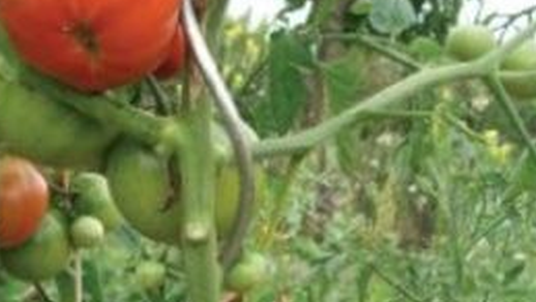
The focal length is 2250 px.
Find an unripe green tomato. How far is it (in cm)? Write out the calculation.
Position in the image: (162, 189)
Edge pixels: (106, 176), (236, 199)
Span in pixels = sqrt((236 - 106)**2 + (199 - 176)**2) = 132 px
True span ~ 5.2 cm
Depth = focal length * true span / span in pixels = 2250 * 5.2 / 132 = 88.6 cm
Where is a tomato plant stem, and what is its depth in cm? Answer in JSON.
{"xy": [197, 259], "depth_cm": 89.2}
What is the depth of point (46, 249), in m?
1.01
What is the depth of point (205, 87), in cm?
88.2
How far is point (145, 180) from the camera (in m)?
0.89
